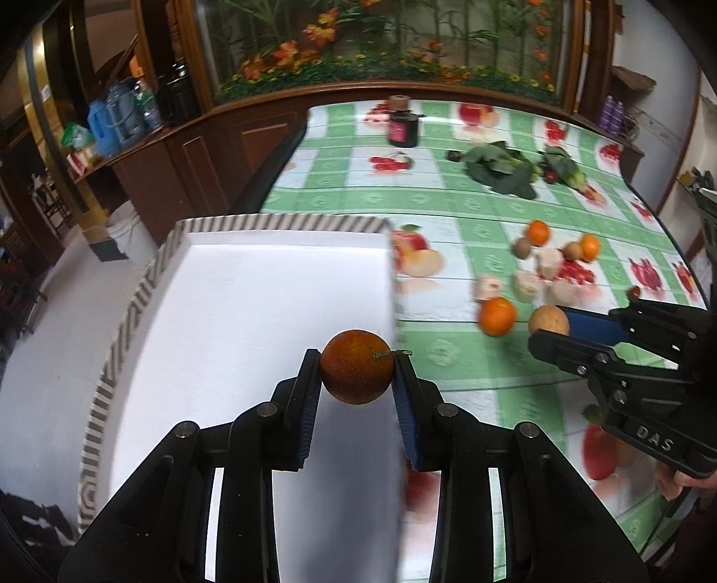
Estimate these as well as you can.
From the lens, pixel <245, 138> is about 1077 mm away.
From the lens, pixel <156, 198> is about 1104 mm away.
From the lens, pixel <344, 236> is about 256 mm away.
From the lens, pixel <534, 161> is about 407 mm away.
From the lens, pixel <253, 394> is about 179 mm away.
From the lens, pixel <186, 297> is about 227 mm away.
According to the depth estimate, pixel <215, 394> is 176 mm from the camera.
